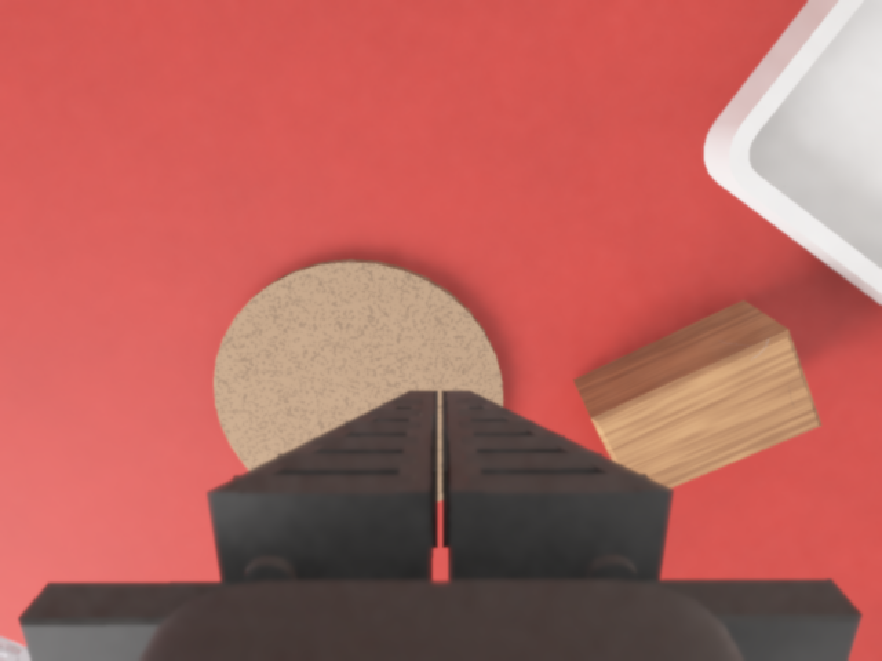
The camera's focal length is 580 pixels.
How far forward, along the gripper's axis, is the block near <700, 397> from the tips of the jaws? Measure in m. 0.059 m.
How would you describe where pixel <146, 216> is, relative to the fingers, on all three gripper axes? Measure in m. 0.093 m to the left, 0.026 m up, 0.088 m forward.
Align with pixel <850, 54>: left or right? Right.
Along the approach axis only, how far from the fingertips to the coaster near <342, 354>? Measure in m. 0.085 m.
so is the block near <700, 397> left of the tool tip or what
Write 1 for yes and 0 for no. 0
